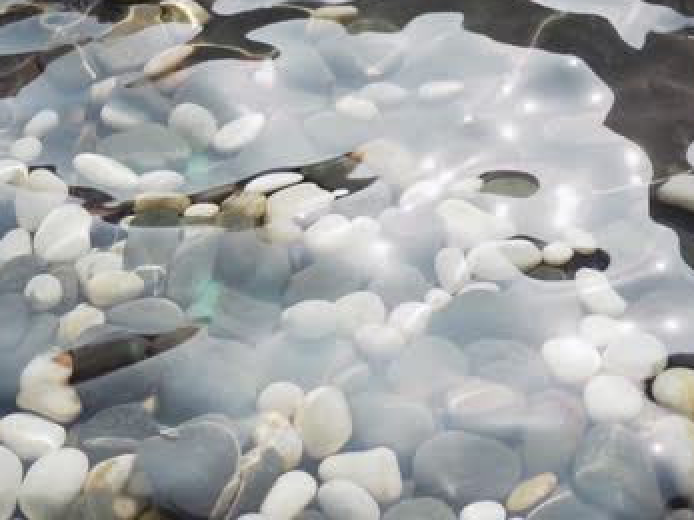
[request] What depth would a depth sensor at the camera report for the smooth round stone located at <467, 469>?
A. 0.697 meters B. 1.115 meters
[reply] B.
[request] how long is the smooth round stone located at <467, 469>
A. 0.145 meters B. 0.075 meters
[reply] B.
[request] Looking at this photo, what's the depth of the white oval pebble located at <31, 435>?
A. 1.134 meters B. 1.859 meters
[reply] A.
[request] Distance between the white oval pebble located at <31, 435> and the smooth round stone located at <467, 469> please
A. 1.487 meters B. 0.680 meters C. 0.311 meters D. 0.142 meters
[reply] C.
